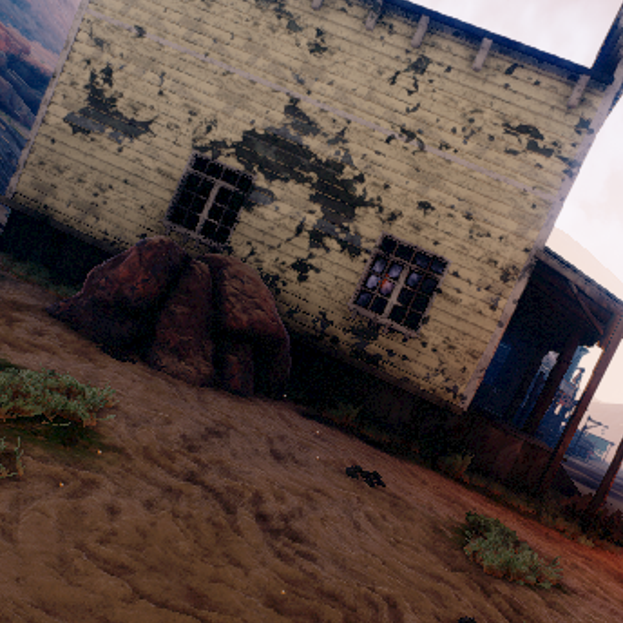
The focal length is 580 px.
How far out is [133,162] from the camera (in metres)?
12.1

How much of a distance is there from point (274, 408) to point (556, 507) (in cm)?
581

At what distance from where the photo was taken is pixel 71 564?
256 cm

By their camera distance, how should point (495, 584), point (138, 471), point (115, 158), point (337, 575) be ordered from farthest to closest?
point (115, 158) → point (495, 584) → point (138, 471) → point (337, 575)

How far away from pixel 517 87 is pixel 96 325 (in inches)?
319

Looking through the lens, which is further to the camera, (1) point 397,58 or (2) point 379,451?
(1) point 397,58

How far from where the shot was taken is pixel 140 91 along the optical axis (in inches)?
479

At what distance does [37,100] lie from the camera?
1553 inches

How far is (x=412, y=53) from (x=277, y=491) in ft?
29.8

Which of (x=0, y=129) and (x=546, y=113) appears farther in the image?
(x=0, y=129)

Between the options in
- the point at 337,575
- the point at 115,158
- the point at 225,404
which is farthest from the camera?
the point at 115,158

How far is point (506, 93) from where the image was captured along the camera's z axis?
10596mm

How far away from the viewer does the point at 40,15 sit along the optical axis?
232 feet

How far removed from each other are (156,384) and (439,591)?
3.97m

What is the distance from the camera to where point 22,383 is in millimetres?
4585

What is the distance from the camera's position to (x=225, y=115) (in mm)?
11738

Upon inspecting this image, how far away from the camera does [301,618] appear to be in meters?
2.88

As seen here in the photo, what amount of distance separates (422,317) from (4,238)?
28.6ft

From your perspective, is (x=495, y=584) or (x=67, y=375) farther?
(x=67, y=375)

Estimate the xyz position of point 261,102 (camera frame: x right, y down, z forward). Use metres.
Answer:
(-0.88, -3.85, 11.59)

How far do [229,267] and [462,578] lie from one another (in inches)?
241

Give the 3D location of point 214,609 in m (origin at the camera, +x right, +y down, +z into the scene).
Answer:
(-0.46, 1.42, 2.64)

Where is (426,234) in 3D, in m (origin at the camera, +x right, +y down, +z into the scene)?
(2.11, -1.34, 10.63)
